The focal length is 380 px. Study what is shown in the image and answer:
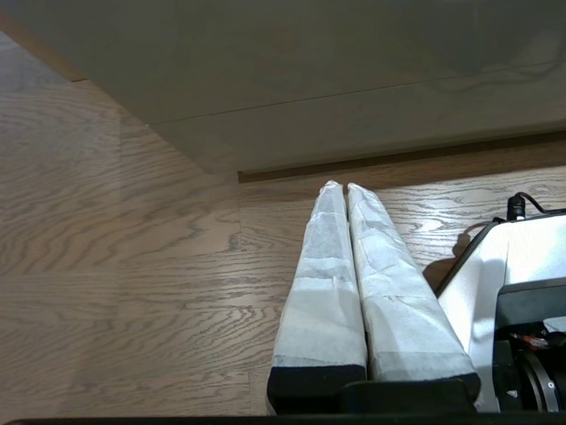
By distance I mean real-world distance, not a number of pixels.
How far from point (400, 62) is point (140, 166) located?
73.8 cm

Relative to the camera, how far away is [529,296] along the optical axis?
0.54 metres

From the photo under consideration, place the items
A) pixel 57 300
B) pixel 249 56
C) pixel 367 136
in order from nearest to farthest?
pixel 249 56 → pixel 367 136 → pixel 57 300

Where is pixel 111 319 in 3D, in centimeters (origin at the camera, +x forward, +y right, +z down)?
(93.7, -40.5, 25.4)

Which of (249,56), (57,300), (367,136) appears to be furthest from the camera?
(57,300)

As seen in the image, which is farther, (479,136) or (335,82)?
(479,136)

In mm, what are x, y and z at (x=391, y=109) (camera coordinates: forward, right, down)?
(600, 175, -164)

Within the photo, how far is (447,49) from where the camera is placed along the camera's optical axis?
1.494 ft

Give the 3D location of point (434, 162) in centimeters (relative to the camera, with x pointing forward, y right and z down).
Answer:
(86.3, 35.5, -11.6)

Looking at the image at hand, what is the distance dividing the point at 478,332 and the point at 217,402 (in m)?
0.59

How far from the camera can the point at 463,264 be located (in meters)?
0.57

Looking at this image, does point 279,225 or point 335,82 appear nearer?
point 335,82

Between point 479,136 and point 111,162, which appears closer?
point 479,136

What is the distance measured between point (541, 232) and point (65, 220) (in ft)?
3.45

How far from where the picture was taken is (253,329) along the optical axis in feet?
2.85

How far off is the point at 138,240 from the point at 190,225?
138 millimetres

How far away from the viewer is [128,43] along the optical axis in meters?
0.41

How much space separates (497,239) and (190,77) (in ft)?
1.63

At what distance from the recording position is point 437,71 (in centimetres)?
50.2

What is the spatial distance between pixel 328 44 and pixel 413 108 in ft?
0.76

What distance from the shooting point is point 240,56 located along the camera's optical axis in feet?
1.46

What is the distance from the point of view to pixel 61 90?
1107 mm

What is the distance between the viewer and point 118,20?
1.245ft
